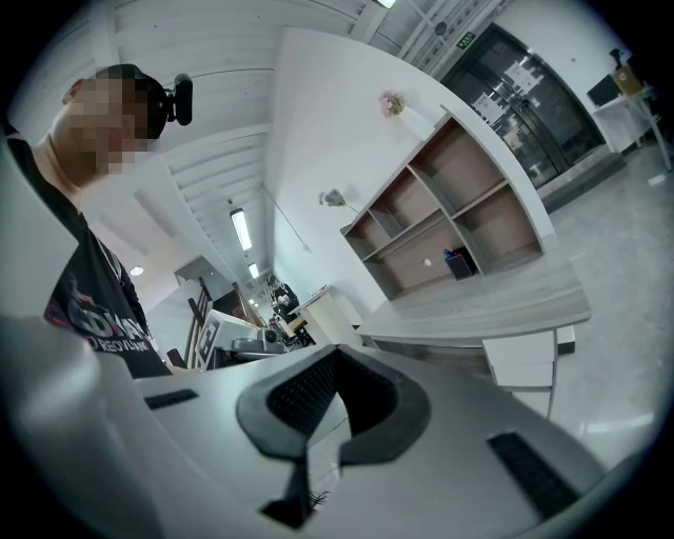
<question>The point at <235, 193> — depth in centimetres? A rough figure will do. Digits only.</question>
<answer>187</answer>
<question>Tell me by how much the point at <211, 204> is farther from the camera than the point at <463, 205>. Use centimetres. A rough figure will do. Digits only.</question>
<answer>122</answer>
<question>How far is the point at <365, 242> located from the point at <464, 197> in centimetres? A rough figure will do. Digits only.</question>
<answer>63</answer>
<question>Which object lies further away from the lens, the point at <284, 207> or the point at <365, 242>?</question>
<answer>point at <284, 207></answer>
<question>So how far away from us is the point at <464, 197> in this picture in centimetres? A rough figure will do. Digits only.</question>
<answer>49</answer>
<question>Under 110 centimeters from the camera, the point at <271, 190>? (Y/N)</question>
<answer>N</answer>
